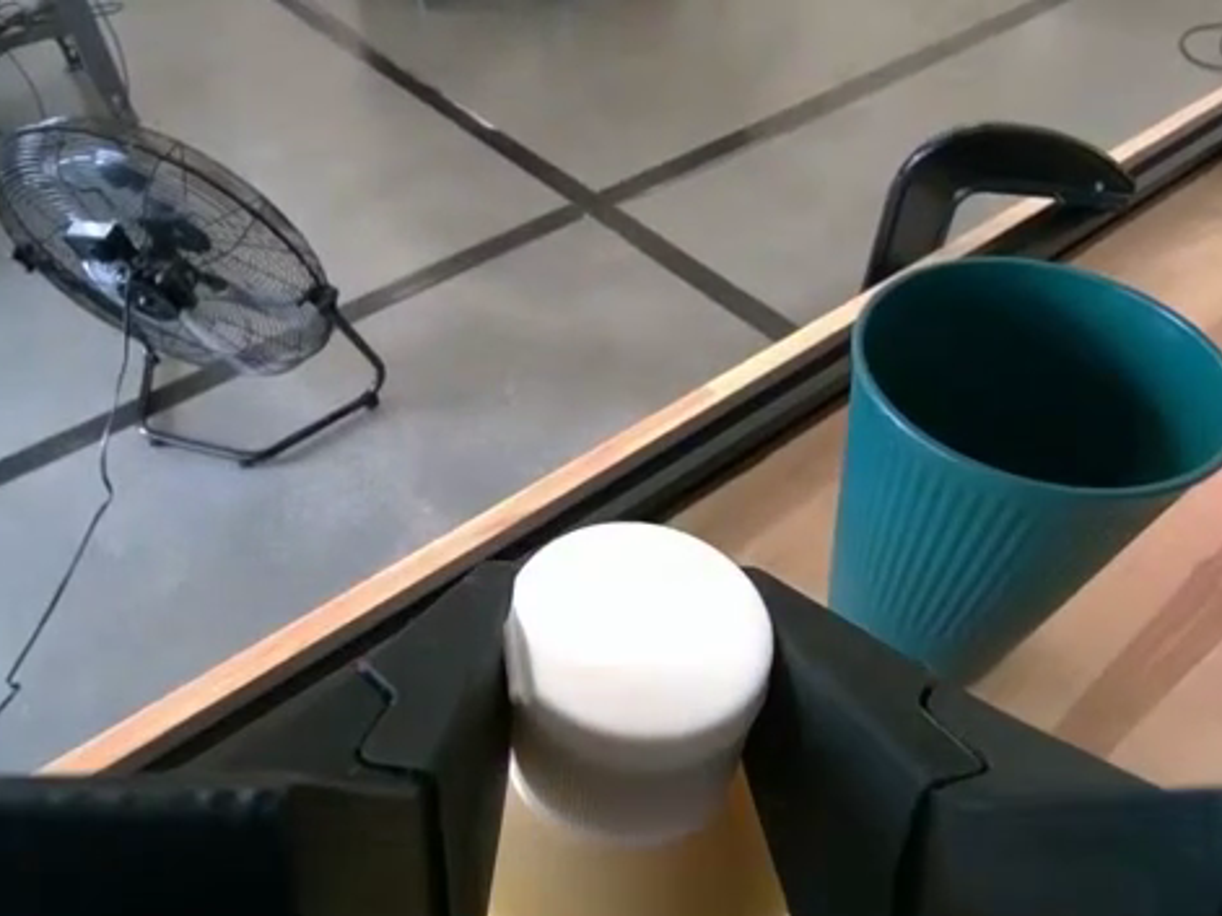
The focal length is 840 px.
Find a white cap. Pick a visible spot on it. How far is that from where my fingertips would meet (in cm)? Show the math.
Where the fingertips would meet: at (620, 622), depth ≈ 11.0 cm
White cap: at (636, 652), depth ≈ 8.1 cm
Forward = object depth − fingertip depth = 8.1 − 11.0 = -2.9 cm
Right of the fingertips ≈ -0.1 cm
Down from the fingertips ≈ -0.2 cm
Distance = √(forward² + right² + down²) = √((-2.9)² + (-0.1)² + (-0.2)²) = 2.9 cm
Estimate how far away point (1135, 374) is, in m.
0.205
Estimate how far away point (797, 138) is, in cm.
228.0
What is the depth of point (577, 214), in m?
2.078
